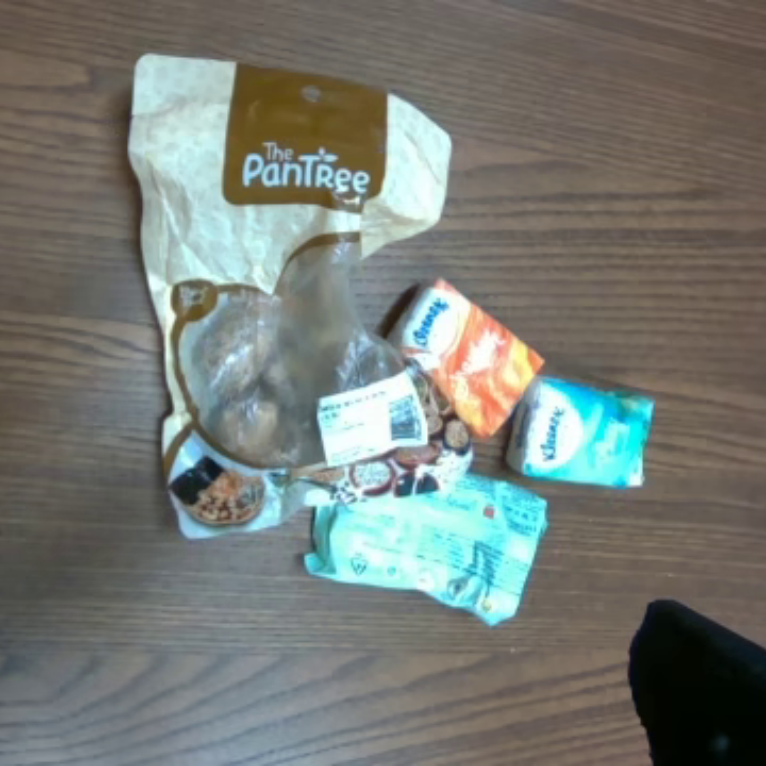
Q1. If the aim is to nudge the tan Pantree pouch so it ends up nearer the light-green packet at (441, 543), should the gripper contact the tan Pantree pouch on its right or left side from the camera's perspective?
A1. left

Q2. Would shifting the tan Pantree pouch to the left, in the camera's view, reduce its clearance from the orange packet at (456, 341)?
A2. no

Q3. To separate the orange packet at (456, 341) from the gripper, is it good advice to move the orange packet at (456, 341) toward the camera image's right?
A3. yes

